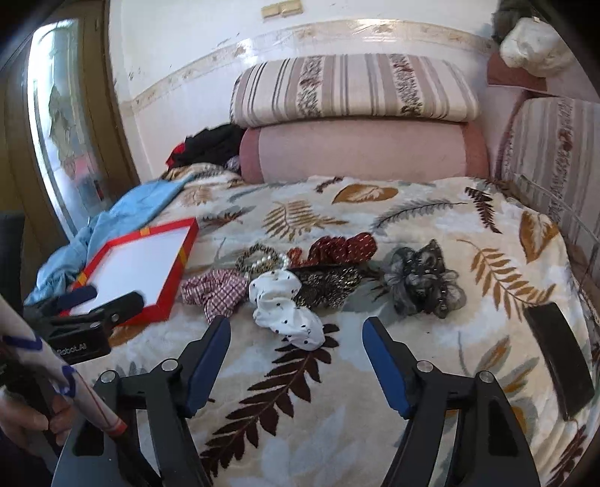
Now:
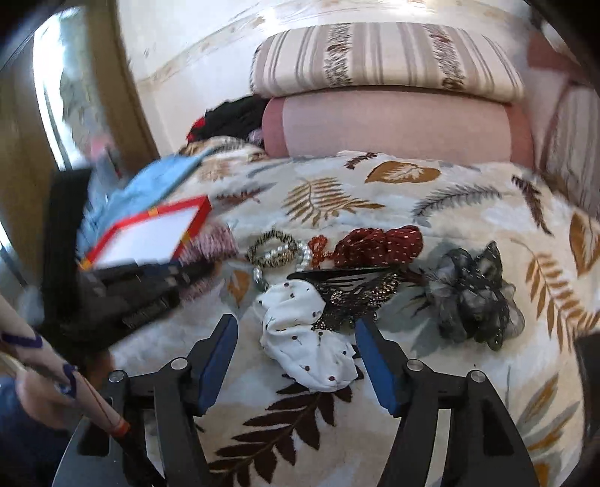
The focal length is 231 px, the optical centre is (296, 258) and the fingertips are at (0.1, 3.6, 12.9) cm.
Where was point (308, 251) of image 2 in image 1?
[287, 259]
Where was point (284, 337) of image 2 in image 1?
[272, 305]
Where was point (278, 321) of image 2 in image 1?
[267, 293]
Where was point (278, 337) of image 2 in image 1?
[268, 305]
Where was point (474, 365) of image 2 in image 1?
[428, 332]
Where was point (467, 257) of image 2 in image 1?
[412, 253]
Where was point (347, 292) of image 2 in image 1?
[319, 276]
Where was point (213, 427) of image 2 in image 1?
[222, 396]
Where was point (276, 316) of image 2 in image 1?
[265, 290]
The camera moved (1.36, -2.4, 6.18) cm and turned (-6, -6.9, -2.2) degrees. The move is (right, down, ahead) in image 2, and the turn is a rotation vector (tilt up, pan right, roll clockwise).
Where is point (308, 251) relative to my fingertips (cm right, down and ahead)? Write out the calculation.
Match in image 1: (287, 259)
Lens distortion: small
Corrected for the turn = (287, 259) rotated by (6, 6.9, 2.2) degrees = (315, 235)
Shift in y = 235 - 251 = -16 px
Pixels from centre = 235 - 258 = -23 px
Depth = (focal length × move down - pixels from centre × move ahead) / shift = (231 × (-2.4) - (-23) × 6.18) / (-16) = (-554.4 - (-142.14)) / (-16) = -412.26 / (-16) = 25.8 cm
Right of the camera = (x - centre x) × depth / focal length = (308 - 296) × 25.8 / 231 = 1.3 cm
Down from the camera = (y - centre y) × depth / focal length = (251 - 258) × 25.8 / 231 = -0.8 cm
From the fingertips = (right, down, depth) - fingertips = (1.3, -0.8, 25.8) - (0.1, 3.6, 12.9) = (1.2, -4.4, 12.9) cm
Is that point where the fingertips would close? no
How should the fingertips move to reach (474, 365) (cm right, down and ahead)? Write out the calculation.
Match in image 1: (428, 332)
Lens distortion: too large to triangulate
Depth by eye ≈ 12.7 cm
Right of the camera ≈ 14.2 cm
Down from the camera ≈ 8.5 cm
From the fingertips = (right, down, depth) - fingertips = (14.2, 8.5, 12.7) - (0.1, 3.6, 12.9) = (14.1, 4.9, -0.2) cm
Is that point where the fingertips would close? no
